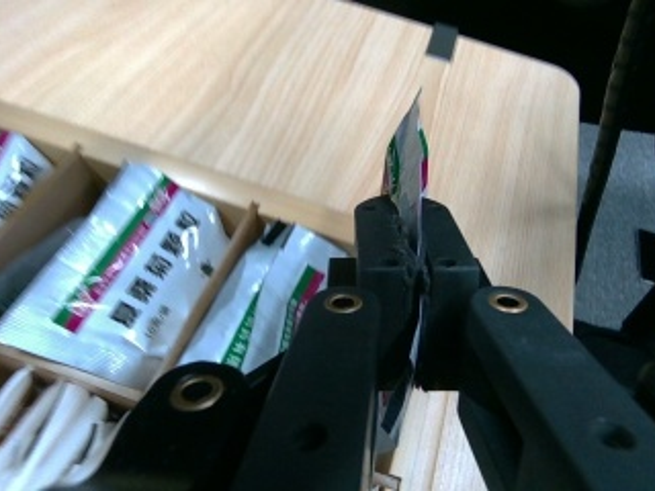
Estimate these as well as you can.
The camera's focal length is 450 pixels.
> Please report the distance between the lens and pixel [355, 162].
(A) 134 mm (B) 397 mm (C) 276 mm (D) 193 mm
C
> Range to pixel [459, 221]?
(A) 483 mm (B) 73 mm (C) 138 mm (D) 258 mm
D
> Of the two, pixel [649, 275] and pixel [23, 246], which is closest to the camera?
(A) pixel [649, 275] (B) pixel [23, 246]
B
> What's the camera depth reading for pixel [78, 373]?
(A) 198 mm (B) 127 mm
B
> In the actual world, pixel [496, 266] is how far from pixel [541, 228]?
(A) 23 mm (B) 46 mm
B
